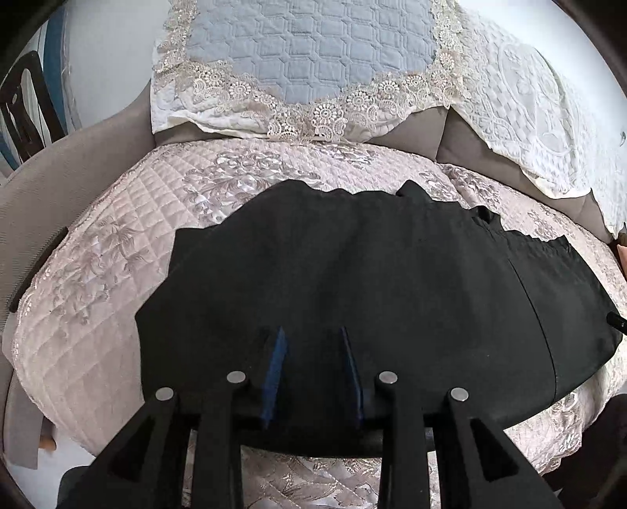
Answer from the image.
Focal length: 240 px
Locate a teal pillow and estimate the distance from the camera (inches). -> This photo doesn't show any teal pillow.
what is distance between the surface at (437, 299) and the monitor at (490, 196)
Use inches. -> I can't answer that: there isn't a monitor in the photo.
